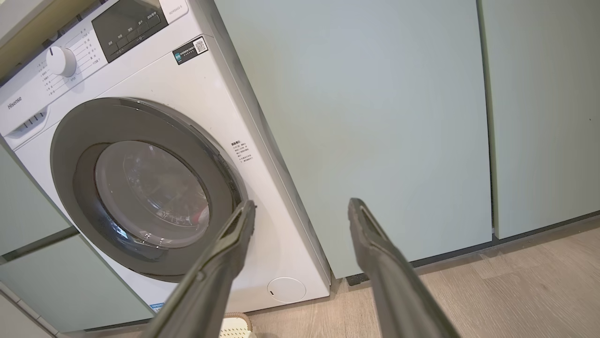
the spot at pixel (524, 288) distance from viewpoint (inches)	19.8
lens-to-spot at pixel (429, 193) distance (inches)	20.2
lens-to-spot at pixel (496, 149) distance (inches)	18.4
the spot at pixel (416, 65) z-depth (inches)	16.3
the spot at pixel (255, 85) distance to camera (inches)	17.1
the spot at pixel (520, 44) to the spot at pixel (86, 122) straight line (inches)	33.1
